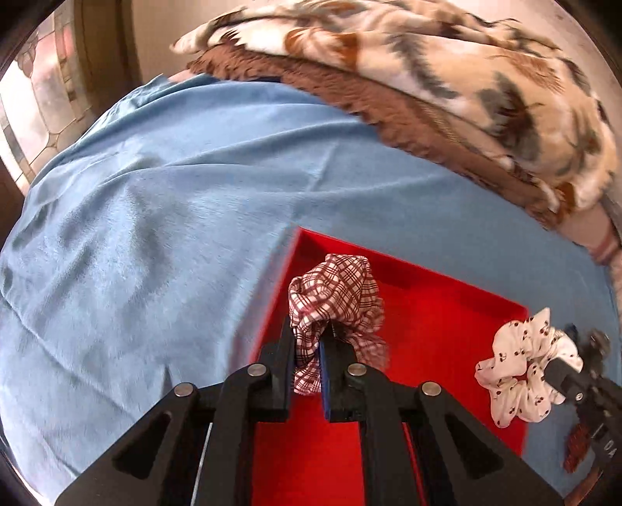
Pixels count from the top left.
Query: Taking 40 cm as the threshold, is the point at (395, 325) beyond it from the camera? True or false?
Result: False
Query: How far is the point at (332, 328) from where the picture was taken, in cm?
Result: 10.8
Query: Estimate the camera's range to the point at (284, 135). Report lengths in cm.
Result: 26.3
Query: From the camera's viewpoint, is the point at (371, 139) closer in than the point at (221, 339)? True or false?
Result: False
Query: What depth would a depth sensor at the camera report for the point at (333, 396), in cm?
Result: 7.1
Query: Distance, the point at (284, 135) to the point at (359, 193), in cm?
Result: 11.9
